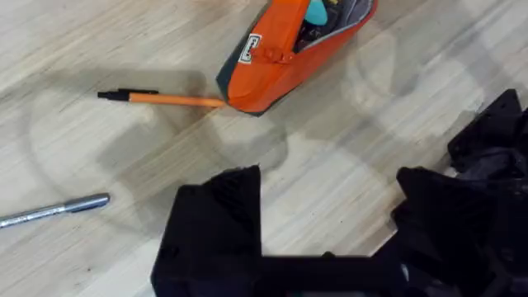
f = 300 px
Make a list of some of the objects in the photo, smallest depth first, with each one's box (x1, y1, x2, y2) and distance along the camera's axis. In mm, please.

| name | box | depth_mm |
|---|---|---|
| orange pencil case | [217, 0, 377, 116] | 323 |
| silver marker pen | [0, 193, 111, 229] | 343 |
| orange pen | [97, 88, 225, 107] | 354 |

